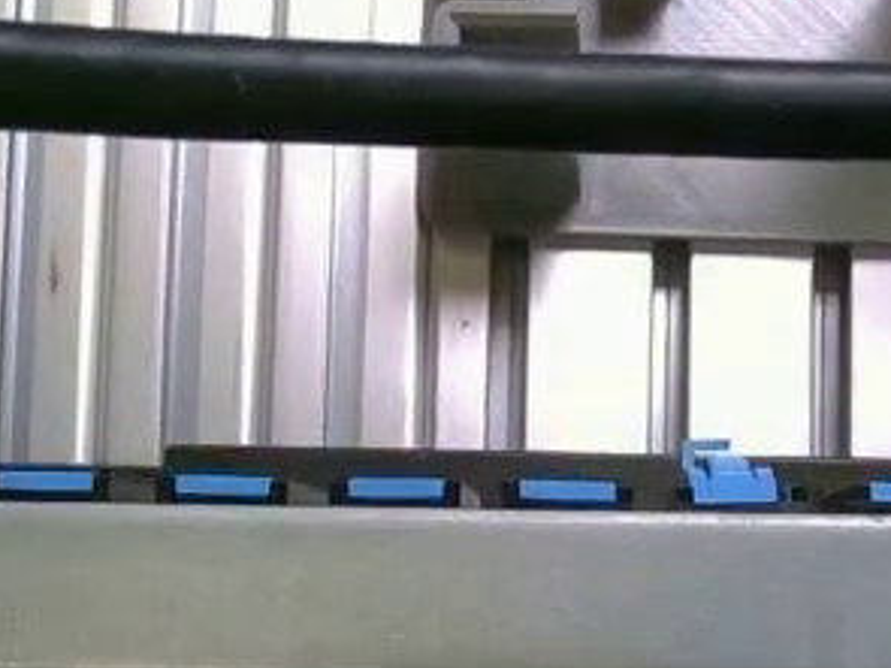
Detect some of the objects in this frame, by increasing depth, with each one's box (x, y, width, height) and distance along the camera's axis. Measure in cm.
blue plastic clip: [169, 475, 106, 27], 13.5 cm
blue plastic clip: [344, 475, 106, 30], 13.5 cm
blue plastic clip: [516, 478, 106, 30], 13.6 cm
blue plastic clip: [680, 441, 102, 64], 15.1 cm
silver metal bar: [523, 248, 132, 205], 29.0 cm
silver metal bar: [689, 251, 123, 205], 29.1 cm

